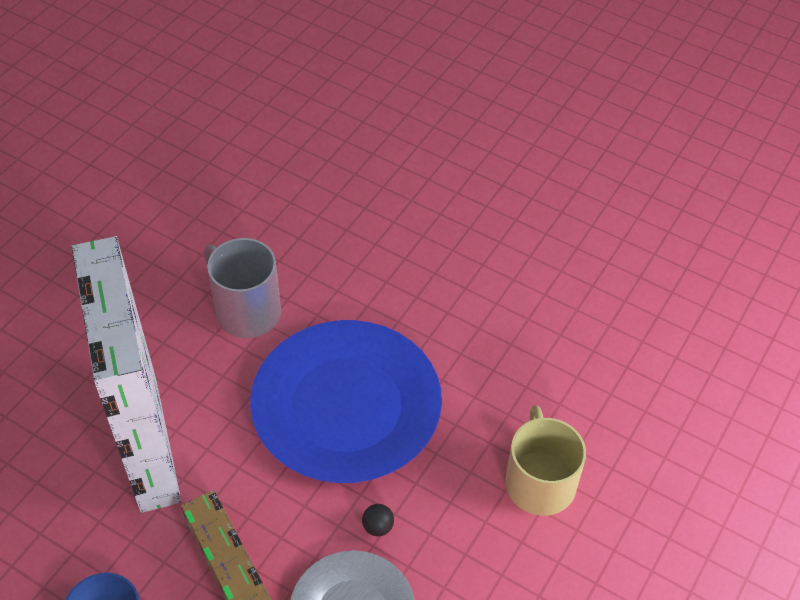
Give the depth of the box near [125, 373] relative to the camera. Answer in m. approximately 1.24 m
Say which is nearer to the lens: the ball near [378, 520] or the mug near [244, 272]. the ball
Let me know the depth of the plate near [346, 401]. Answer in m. approximately 1.57 m
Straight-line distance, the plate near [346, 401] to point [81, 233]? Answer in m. approximately 0.49 m
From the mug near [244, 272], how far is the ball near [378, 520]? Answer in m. approximately 0.43 m
